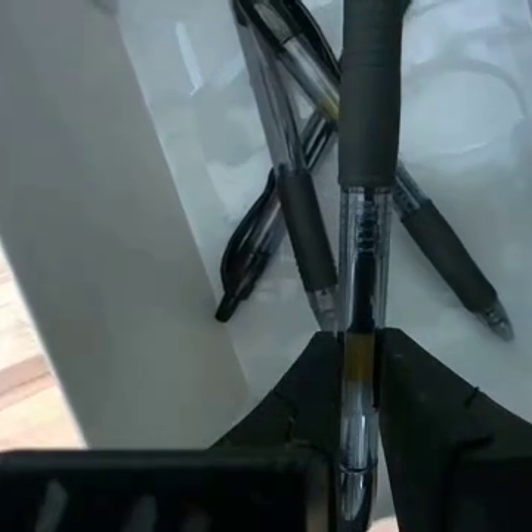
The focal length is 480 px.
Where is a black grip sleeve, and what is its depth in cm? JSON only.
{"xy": [430, 229], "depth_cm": 15.1}
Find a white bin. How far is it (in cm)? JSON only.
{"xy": [95, 93], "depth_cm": 14.1}
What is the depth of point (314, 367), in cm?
8.2
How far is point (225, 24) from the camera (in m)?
0.152
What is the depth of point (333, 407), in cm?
6.9
